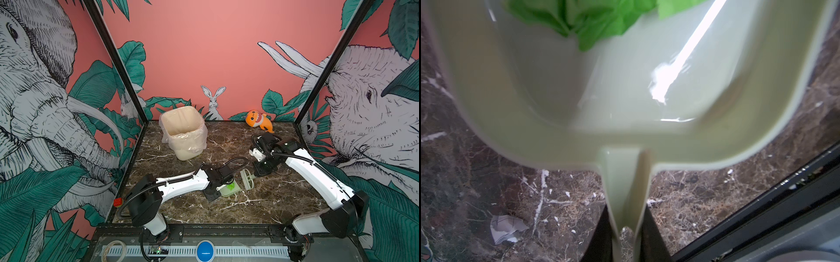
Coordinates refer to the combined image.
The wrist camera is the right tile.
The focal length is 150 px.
Operator: What about the white crumpled paper scrap @ (506,229), within 0.15 m of the jaw tips?
Options: Yes | No
Robot: No
